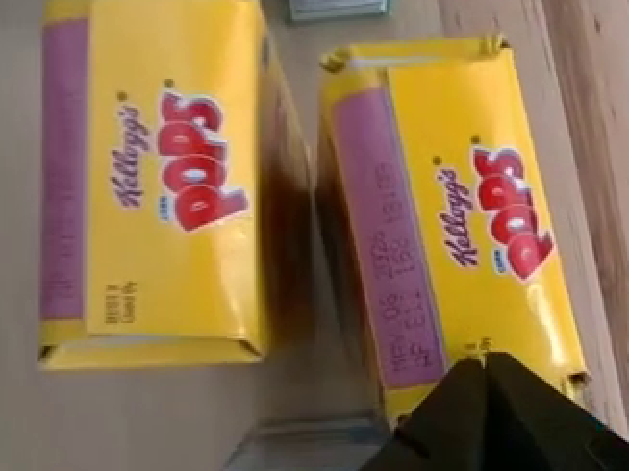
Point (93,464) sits 11.1 in from the camera.
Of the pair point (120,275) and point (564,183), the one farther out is point (564,183).
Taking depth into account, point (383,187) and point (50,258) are 2.5 in apart.
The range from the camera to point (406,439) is 2.8 in.
